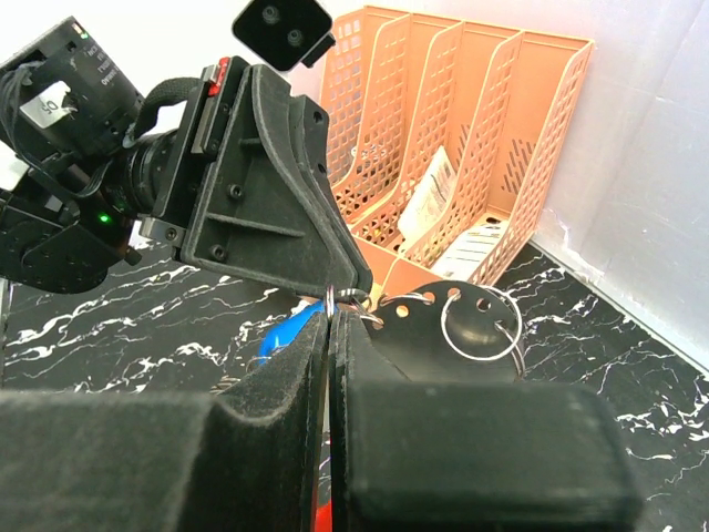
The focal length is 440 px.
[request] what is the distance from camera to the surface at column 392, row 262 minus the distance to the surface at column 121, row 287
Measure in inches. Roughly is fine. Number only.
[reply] -4
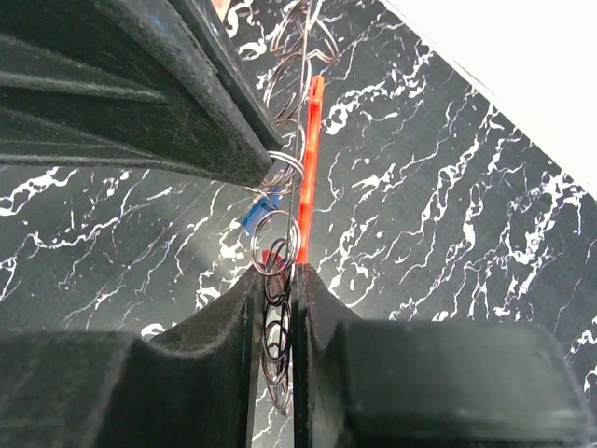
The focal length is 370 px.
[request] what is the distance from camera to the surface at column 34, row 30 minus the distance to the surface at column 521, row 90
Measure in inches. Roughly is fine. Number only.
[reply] -17
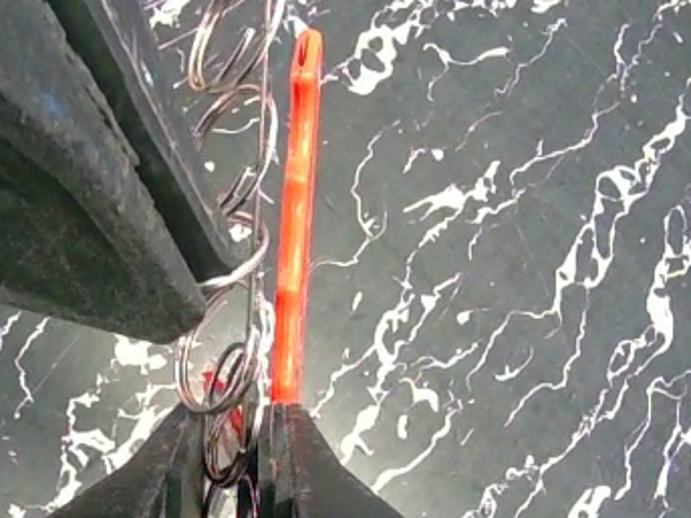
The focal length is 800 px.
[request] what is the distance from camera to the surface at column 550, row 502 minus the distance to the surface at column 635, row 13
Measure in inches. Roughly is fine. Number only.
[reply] -3
